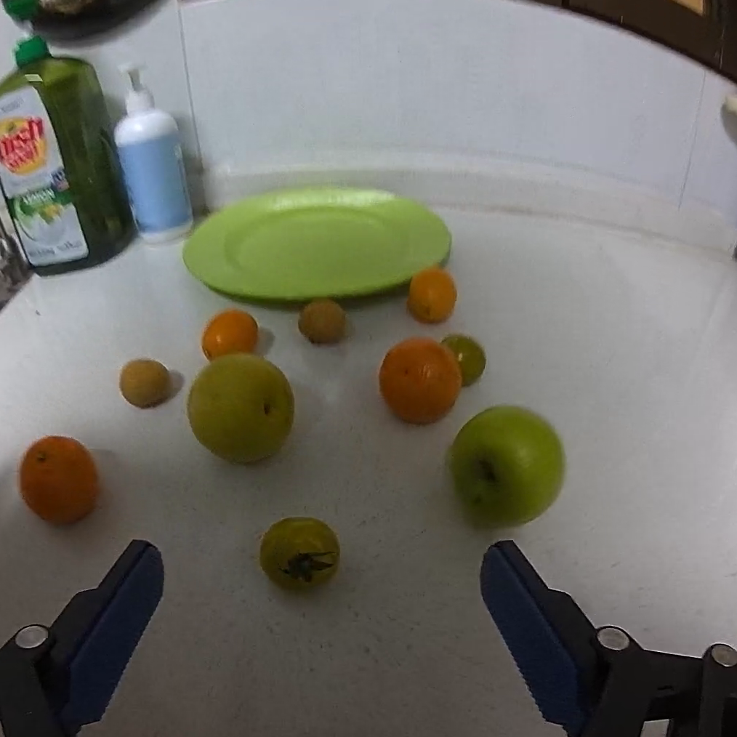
Is the breadth of the green apple near 240,404 smaller than 20mm? Return a boolean.
Answer:
False
Which has the larger distance to the camera, the lime green plate or the green apple near 240,404?
Answer:
lime green plate
Distance, the lime green plate near 325,240 to the green apple near 240,404, in mm? Digits only.
Answer:
237
Give me the depth of the green dish soap bottle. In mm, please. Digits only.
Answer:
265
